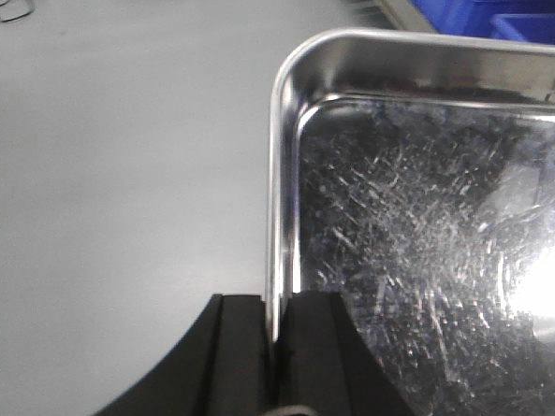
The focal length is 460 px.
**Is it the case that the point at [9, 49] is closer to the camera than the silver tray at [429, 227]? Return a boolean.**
False

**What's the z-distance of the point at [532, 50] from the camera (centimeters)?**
It's about 20.4 cm away.

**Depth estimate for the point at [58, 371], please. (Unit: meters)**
Close to 1.120 m.

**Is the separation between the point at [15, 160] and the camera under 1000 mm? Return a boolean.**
False

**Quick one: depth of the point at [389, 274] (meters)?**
Looks like 0.166 m.

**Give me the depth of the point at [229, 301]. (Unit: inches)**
That's 4.5 in.

